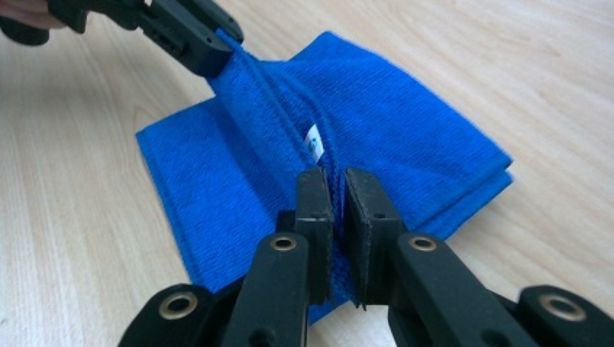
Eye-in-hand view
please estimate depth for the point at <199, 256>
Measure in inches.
6

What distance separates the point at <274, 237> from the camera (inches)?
3

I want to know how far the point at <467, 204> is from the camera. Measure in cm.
13

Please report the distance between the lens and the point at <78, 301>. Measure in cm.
14

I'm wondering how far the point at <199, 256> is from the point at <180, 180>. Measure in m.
0.05

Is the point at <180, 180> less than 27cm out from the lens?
Yes

